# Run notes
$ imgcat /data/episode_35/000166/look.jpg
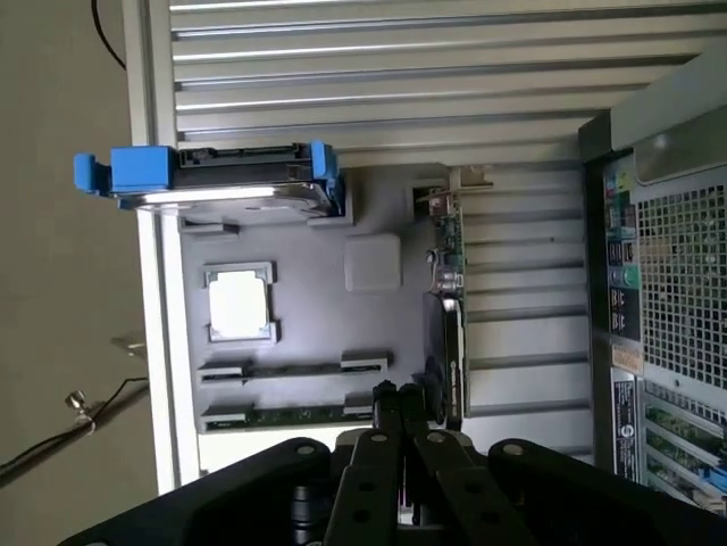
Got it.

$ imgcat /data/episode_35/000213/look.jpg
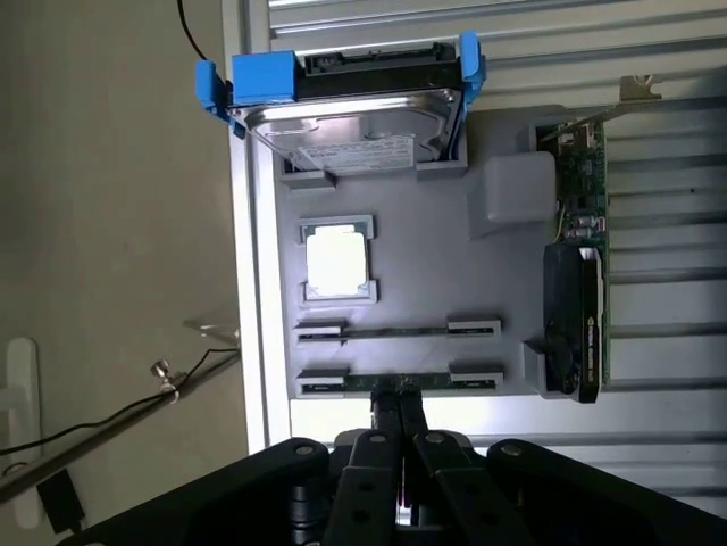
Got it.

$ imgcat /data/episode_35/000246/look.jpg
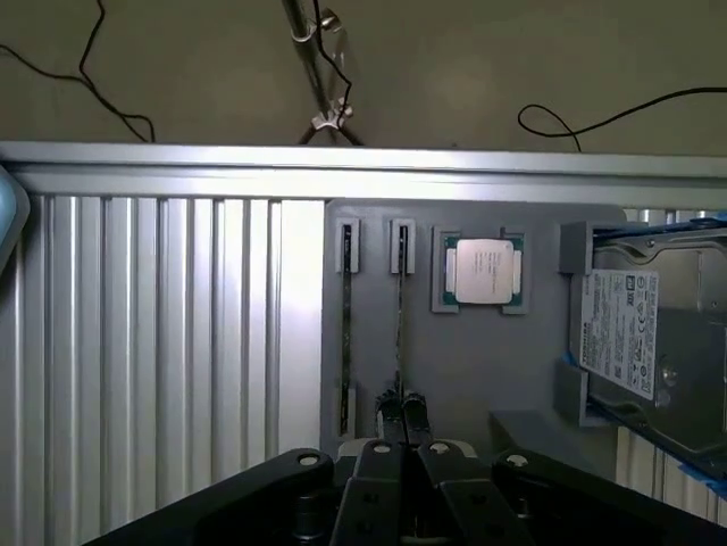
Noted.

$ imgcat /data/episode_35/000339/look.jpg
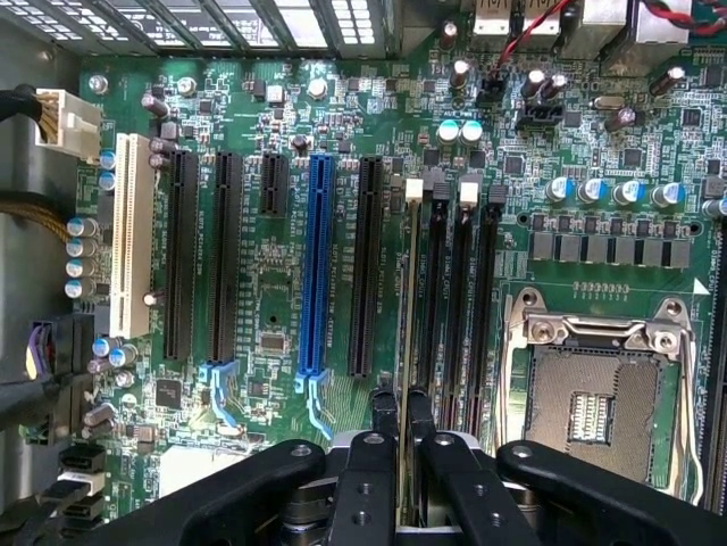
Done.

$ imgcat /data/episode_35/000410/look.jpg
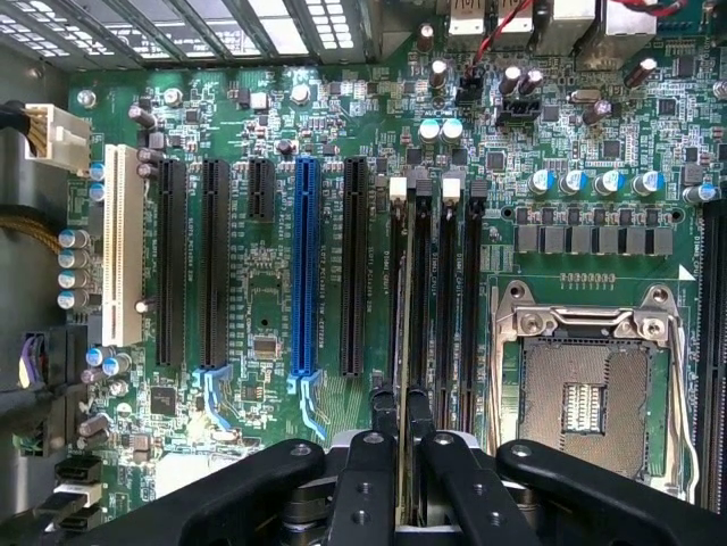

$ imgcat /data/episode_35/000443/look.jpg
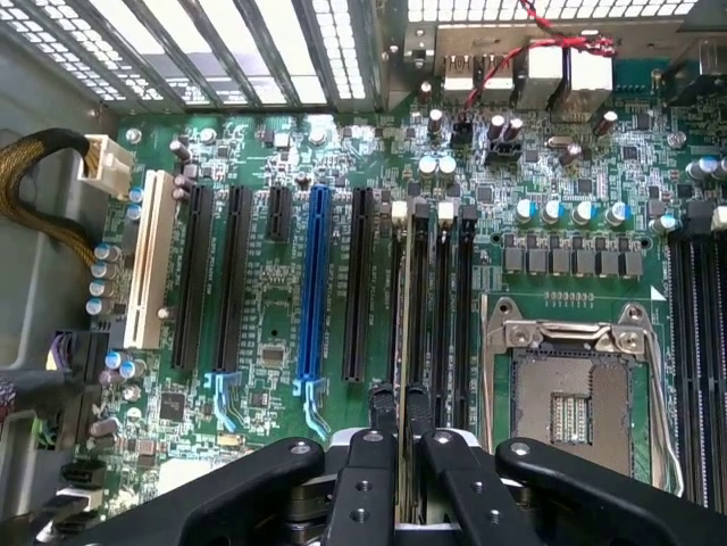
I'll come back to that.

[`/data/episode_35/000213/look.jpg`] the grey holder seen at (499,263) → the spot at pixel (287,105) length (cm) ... 19.5
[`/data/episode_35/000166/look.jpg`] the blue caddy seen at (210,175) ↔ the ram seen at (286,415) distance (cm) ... 21.2
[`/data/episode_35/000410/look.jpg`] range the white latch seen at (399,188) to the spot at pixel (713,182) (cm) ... 12.6
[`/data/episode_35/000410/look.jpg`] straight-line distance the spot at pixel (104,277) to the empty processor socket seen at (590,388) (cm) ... 20.7
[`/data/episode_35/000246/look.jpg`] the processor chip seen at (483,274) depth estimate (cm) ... 29.0
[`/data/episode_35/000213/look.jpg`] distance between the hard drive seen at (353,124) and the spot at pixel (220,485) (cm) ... 16.2
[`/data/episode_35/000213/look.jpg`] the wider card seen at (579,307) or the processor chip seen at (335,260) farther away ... processor chip
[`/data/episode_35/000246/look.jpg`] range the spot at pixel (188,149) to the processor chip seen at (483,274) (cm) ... 21.7
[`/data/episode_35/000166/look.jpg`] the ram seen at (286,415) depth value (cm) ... 35.0
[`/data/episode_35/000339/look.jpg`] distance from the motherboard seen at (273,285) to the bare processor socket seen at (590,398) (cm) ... 14.0
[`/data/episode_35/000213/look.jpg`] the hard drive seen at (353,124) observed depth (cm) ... 20.4
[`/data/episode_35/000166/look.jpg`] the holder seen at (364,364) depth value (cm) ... 33.7
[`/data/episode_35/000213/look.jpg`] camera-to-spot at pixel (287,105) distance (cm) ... 18.8
